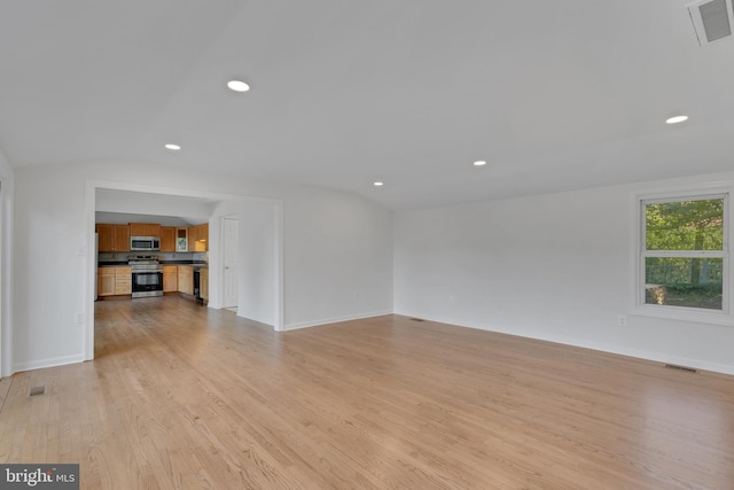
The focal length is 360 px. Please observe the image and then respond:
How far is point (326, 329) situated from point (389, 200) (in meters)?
2.54

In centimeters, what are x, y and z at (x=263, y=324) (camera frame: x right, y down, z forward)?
(-175, 133, 598)

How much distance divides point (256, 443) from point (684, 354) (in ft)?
14.5

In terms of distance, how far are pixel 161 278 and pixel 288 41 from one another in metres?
9.86

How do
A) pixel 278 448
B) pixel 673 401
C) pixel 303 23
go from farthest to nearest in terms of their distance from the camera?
pixel 673 401
pixel 278 448
pixel 303 23

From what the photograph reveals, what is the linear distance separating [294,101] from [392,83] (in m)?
0.72

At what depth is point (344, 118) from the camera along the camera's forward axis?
9.29ft

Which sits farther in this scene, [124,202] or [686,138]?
[124,202]

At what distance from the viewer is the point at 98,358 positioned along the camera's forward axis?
4016 mm

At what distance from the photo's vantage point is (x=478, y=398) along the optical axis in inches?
117

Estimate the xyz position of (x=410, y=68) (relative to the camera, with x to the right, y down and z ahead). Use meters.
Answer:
(0.25, -1.01, 2.04)

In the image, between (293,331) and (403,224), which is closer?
(293,331)

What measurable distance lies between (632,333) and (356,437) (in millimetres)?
3700

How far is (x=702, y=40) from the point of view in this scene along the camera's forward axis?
1.72m

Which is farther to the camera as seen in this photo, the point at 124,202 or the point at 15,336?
the point at 124,202

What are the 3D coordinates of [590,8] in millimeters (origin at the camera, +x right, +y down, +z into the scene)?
(952, -1008, 1516)

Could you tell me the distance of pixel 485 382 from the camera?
132 inches

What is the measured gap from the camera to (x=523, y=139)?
3281 millimetres

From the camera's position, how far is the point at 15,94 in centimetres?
201

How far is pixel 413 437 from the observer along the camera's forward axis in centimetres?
235

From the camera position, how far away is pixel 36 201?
3.72 metres

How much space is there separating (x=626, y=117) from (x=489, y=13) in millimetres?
1866

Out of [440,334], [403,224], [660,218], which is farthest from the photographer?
[403,224]
